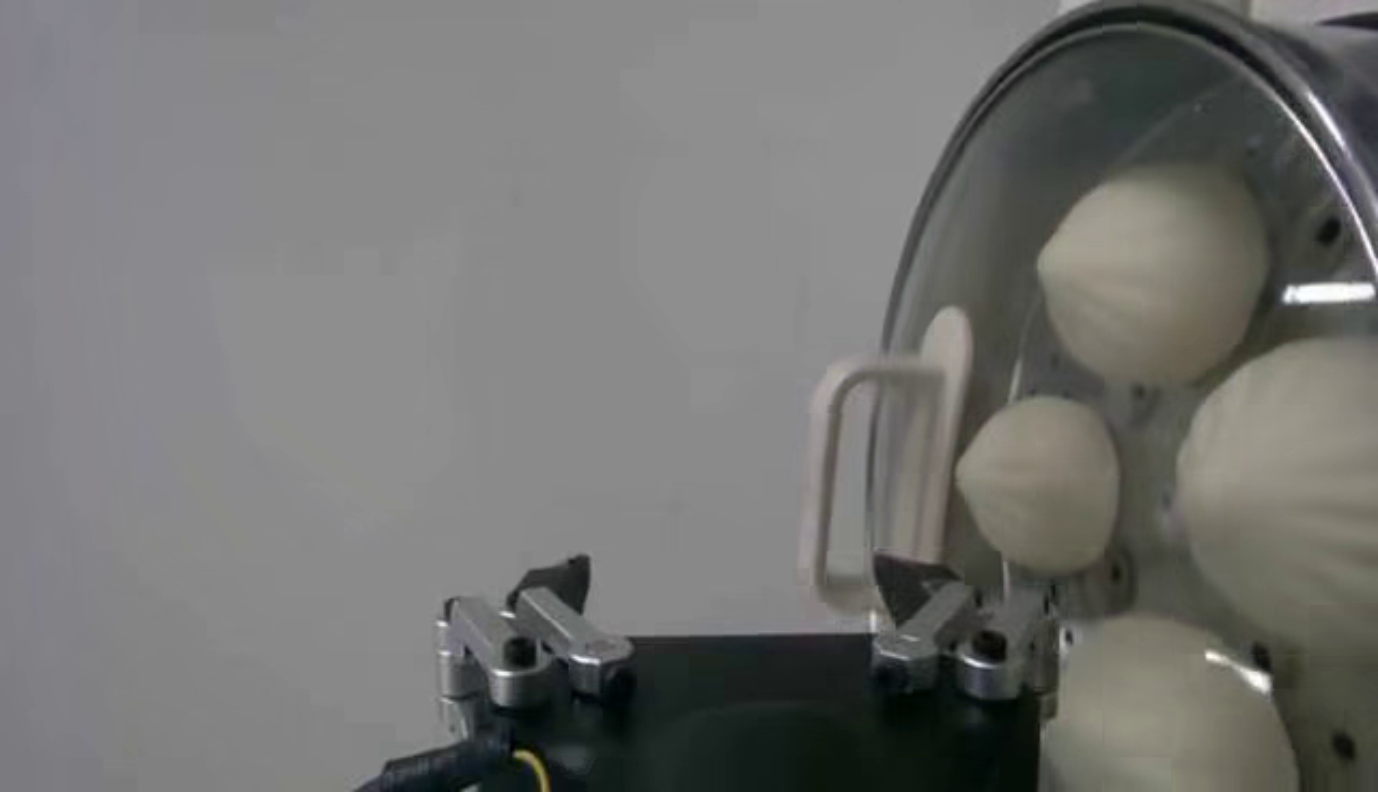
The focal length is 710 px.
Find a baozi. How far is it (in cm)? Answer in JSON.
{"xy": [1152, 244], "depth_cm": 22.6}
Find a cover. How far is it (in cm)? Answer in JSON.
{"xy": [969, 259], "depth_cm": 31.3}
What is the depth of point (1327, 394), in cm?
15.8
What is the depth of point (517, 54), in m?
0.514
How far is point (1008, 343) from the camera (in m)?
0.317
